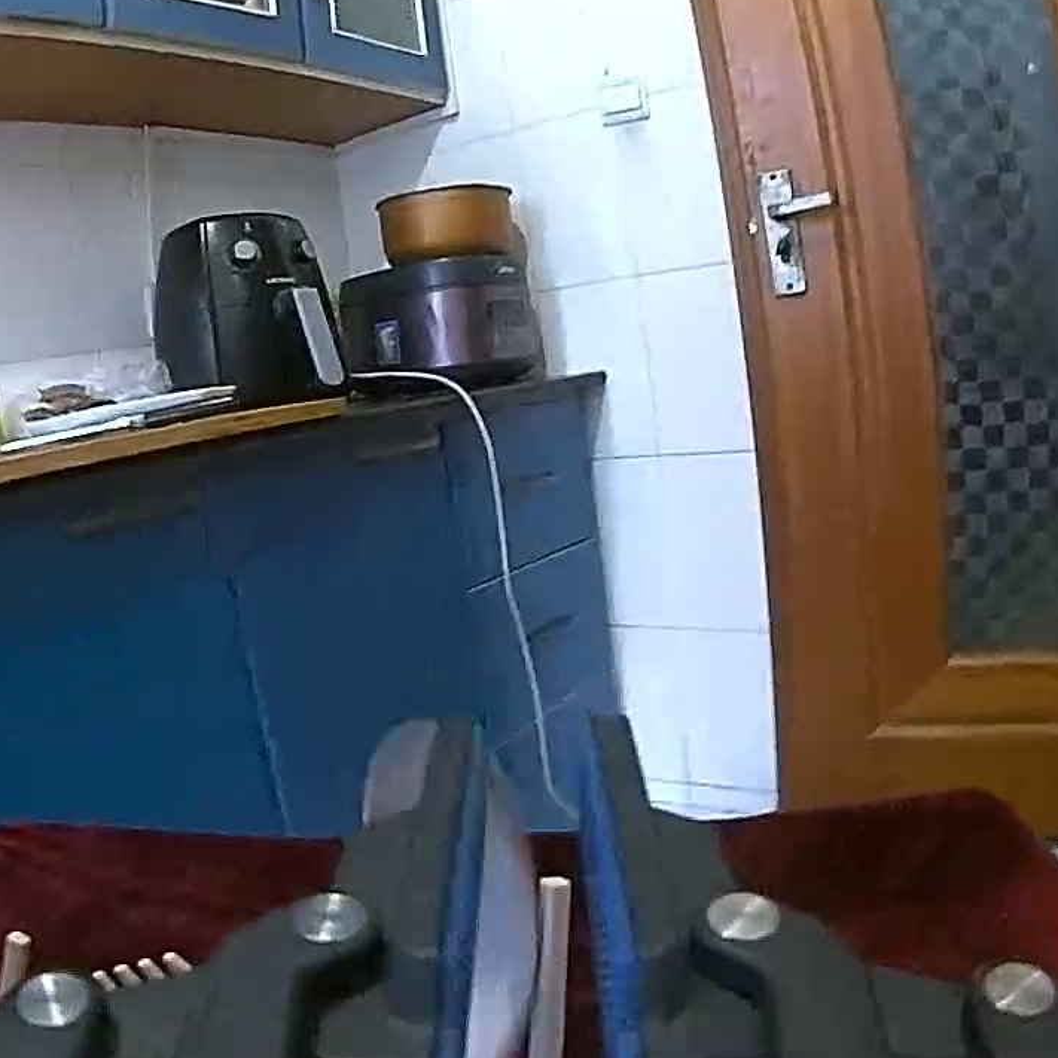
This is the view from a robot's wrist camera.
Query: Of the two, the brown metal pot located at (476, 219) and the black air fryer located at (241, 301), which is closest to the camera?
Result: black air fryer
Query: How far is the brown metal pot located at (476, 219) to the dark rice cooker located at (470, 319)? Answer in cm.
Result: 16.6
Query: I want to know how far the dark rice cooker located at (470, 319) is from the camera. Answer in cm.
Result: 138.2
